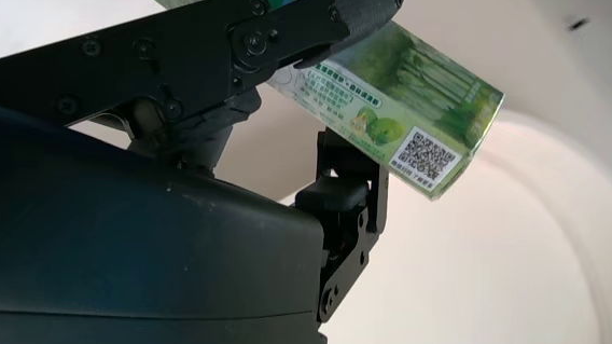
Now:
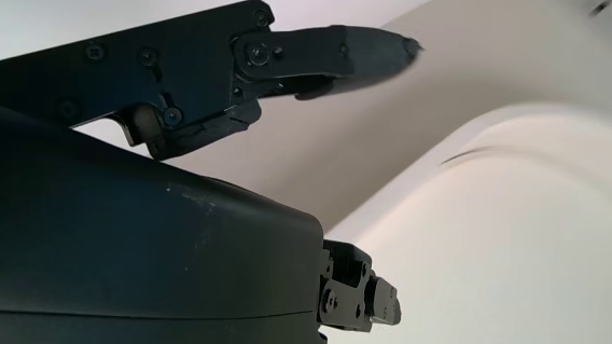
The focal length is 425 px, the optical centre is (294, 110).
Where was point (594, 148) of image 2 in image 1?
[544, 160]
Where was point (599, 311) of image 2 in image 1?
[516, 307]
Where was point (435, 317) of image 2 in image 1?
[368, 295]
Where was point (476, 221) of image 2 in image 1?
[423, 212]
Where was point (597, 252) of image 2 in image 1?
[526, 256]
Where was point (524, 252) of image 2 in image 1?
[461, 247]
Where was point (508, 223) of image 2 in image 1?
[452, 218]
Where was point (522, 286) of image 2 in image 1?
[453, 277]
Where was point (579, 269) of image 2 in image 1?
[507, 268]
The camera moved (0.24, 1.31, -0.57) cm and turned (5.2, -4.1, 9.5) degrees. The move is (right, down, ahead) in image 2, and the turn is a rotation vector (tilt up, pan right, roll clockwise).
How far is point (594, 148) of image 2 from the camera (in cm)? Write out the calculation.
Same point in image 1: (544, 160)
Lens distortion: small
Corrected for the turn = (544, 160) rotated by (-5.2, 4.1, -9.5) degrees = (598, 155)
Disparity in y = 155 - 148 = 7 px, too small to triangulate
Estimated depth ~ 74.5 cm
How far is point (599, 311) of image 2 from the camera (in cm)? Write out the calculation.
Same point in image 1: (516, 307)
Lens distortion: small
Corrected for the turn = (516, 307) rotated by (-5.2, 4.1, -9.5) degrees = (604, 320)
Disparity in y = 320 - 311 = 9 px, too small to triangulate
Estimated depth ~ 68.7 cm
